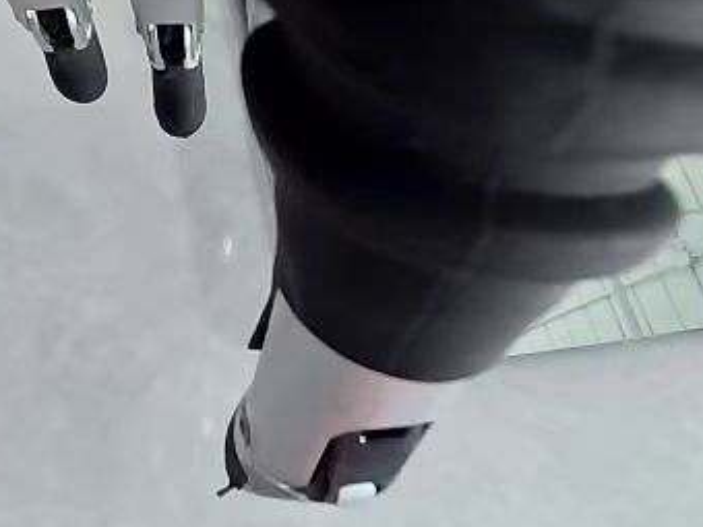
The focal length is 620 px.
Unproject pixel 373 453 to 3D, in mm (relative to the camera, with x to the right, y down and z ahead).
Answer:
(3, 29, 100)

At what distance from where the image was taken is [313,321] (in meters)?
0.081

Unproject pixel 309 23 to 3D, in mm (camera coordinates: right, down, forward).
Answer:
(-4, -22, 55)

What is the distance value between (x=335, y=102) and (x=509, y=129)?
0.016 metres

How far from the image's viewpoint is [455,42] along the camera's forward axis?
0.051 meters

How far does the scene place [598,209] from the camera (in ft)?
0.212

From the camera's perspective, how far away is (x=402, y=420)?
0.307 ft

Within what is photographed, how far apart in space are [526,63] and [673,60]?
13 millimetres

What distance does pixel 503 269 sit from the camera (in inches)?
2.62

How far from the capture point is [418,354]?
3.11 inches

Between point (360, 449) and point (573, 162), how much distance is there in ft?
0.185

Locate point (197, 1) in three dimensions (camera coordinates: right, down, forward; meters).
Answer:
(-0.035, -0.059, 0.133)

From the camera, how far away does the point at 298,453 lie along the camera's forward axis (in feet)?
0.335

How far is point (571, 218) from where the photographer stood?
6.4 centimetres

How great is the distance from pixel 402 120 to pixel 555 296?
2.6cm

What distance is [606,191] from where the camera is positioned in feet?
0.211
